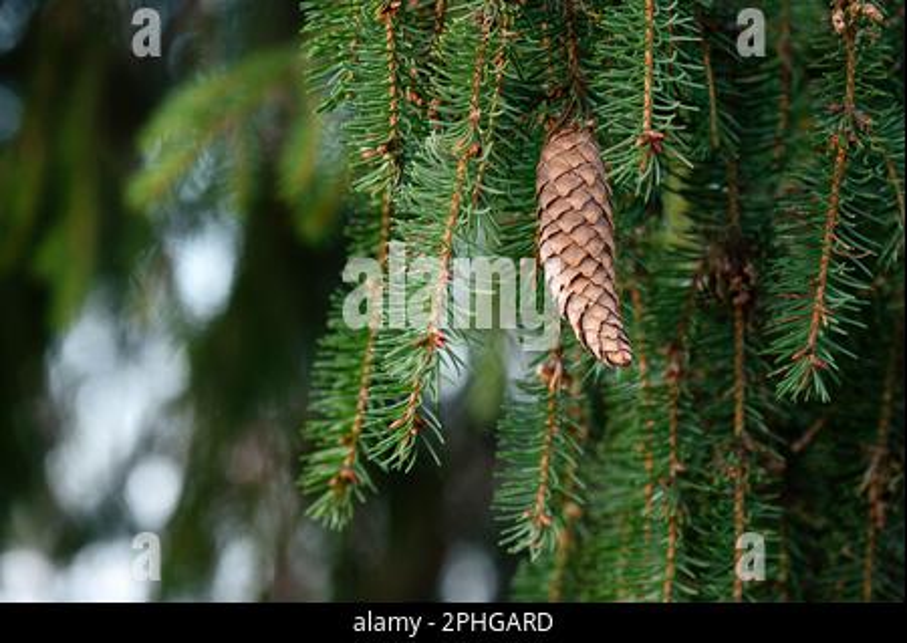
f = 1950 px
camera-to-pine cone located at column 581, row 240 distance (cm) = 94.7
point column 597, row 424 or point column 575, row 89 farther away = point column 597, row 424
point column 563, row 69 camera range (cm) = 99.3
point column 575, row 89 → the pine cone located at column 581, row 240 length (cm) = 8.6
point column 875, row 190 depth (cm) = 110.2
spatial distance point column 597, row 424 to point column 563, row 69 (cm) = 33.9
